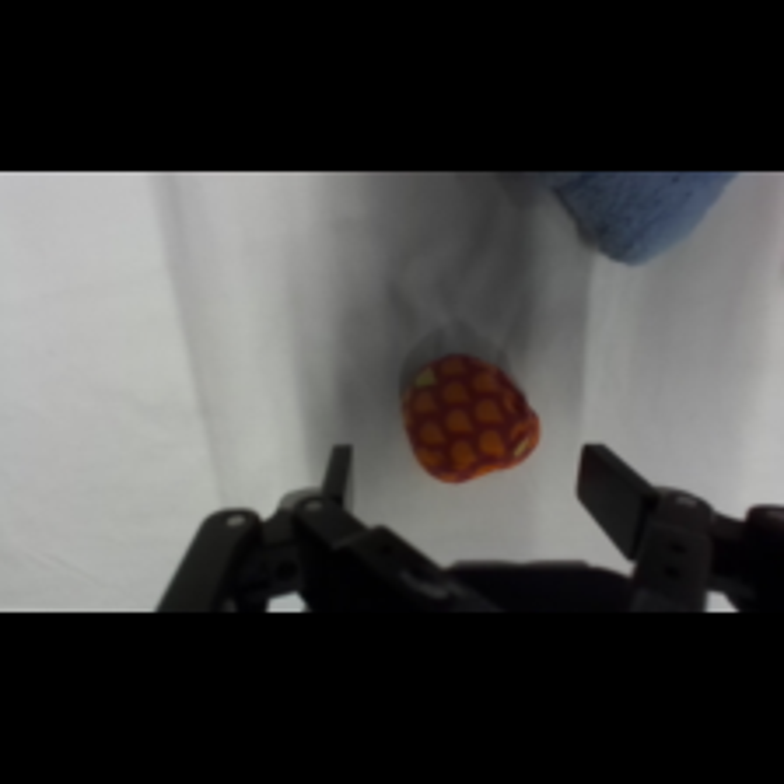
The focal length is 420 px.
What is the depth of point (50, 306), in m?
0.23
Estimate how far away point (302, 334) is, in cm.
23.0
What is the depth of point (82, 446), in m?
0.26
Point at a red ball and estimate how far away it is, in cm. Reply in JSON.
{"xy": [467, 418], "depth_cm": 20.0}
